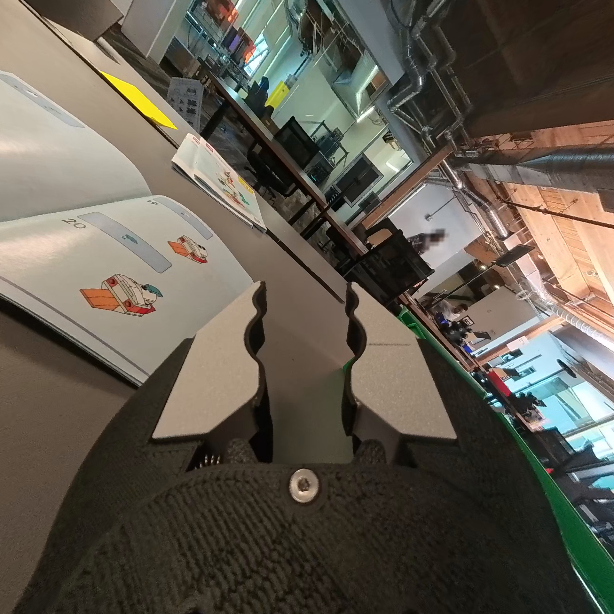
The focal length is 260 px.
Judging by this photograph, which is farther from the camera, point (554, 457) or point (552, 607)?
point (554, 457)

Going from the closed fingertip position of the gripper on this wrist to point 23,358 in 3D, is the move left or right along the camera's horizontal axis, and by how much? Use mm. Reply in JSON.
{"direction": "left", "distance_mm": 112}

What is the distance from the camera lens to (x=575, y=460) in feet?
4.573

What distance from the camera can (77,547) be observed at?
4.6cm

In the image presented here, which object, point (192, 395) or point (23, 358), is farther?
point (23, 358)

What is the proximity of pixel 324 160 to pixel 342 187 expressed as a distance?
3351 millimetres

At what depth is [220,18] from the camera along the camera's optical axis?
4109mm

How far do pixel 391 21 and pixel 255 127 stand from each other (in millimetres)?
3531

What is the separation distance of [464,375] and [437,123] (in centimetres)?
558.7

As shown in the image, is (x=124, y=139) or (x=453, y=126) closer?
(x=124, y=139)

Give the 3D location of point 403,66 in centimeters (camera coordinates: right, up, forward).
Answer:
(143.6, 358.5, 384.8)

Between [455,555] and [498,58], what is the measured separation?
15.513 feet

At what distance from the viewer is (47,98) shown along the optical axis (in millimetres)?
209

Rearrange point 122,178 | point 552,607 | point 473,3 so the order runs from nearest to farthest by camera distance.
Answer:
1. point 552,607
2. point 122,178
3. point 473,3

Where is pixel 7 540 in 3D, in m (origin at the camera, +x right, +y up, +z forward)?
(-0.086, -0.067, 0.074)

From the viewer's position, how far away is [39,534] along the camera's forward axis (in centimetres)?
7.9

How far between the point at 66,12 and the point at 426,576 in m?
0.644

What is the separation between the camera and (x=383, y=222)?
2428 millimetres

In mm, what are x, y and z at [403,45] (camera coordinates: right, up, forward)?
(1345, 3642, 3593)

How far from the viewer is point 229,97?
1803 millimetres

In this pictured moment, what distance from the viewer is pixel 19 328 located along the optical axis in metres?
0.107

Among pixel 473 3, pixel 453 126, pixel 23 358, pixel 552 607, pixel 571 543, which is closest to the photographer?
pixel 552 607

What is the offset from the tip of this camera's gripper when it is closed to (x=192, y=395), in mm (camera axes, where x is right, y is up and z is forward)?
(-32, -38, -80)

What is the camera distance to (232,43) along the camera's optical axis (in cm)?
444.1

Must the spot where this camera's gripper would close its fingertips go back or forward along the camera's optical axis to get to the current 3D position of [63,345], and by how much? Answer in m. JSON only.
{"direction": "back", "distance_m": 0.039}

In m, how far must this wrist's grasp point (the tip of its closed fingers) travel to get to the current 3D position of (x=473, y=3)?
4.722

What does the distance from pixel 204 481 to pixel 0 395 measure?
9.7 centimetres
